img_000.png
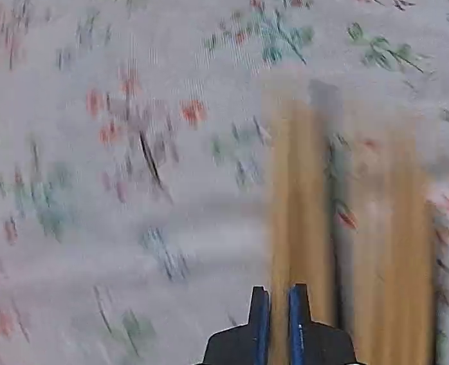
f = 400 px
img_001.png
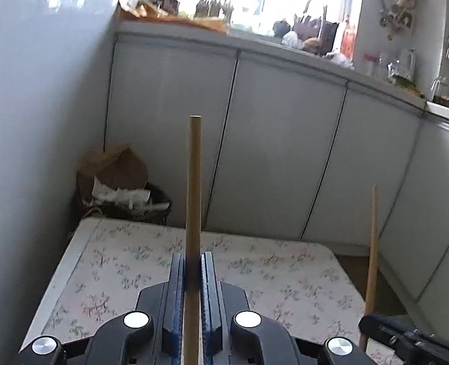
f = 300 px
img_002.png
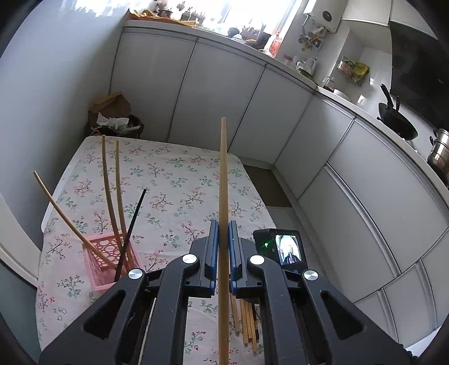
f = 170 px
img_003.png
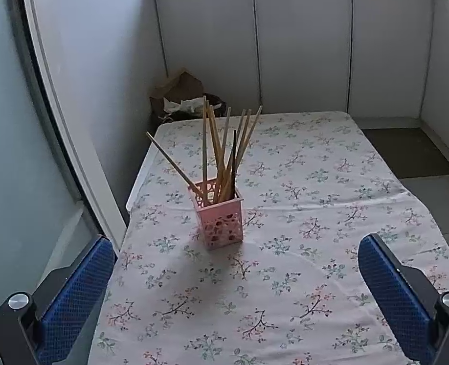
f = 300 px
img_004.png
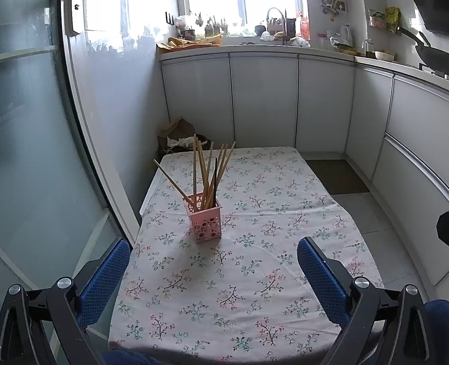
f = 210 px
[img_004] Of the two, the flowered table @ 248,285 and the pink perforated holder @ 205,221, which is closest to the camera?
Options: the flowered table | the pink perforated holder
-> the flowered table
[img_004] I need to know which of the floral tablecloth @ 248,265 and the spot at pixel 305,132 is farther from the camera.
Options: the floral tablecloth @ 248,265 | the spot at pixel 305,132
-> the spot at pixel 305,132
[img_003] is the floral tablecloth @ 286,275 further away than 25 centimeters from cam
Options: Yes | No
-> Yes
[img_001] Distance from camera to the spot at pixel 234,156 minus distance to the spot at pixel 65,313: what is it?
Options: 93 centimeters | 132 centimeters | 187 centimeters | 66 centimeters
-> 66 centimeters
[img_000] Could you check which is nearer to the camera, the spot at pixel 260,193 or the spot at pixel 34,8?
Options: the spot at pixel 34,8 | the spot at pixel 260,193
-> the spot at pixel 260,193
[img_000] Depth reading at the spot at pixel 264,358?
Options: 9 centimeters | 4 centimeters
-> 9 centimeters
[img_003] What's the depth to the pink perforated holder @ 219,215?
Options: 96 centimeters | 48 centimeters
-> 48 centimeters
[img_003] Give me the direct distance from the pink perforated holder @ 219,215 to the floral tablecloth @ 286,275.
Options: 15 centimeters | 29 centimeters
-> 15 centimeters
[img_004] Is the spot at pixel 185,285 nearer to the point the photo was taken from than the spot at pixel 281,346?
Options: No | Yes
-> No
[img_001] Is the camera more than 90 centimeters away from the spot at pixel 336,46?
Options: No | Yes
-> Yes
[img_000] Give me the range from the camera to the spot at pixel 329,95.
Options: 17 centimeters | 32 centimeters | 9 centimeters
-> 17 centimeters
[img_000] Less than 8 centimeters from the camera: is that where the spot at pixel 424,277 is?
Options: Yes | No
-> No
